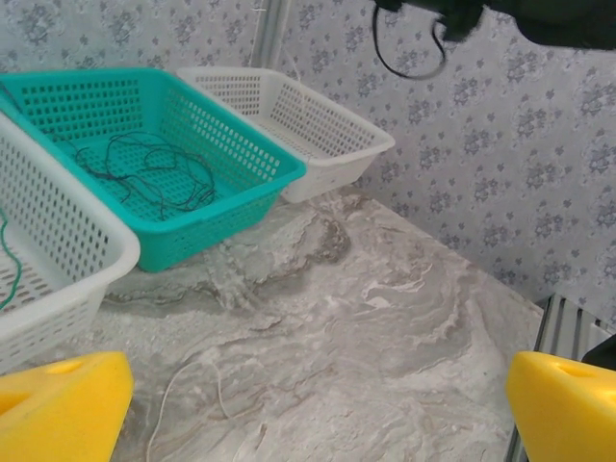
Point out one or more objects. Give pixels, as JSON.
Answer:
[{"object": "pale strand", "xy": [219, 383]}]

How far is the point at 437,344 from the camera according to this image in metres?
0.480

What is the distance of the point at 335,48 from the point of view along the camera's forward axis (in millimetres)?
737

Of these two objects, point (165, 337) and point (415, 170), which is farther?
point (415, 170)

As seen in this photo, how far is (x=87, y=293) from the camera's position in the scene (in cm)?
27.5

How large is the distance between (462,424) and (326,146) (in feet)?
1.809

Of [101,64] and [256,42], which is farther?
[256,42]

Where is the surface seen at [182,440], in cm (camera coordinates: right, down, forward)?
(-10.9, 17.5, 31.3)

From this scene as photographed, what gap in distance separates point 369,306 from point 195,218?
252 millimetres

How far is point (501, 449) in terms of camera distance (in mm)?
393

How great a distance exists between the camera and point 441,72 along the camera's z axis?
0.641 meters

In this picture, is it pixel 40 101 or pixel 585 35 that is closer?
pixel 585 35

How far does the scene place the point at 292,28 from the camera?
776 millimetres

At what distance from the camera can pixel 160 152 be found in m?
0.622

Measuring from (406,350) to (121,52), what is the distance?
23.91 inches

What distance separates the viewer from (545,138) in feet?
1.918

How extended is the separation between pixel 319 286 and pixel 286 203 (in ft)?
0.585

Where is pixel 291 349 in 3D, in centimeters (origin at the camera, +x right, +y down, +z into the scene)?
(-2.4, 12.9, 41.2)
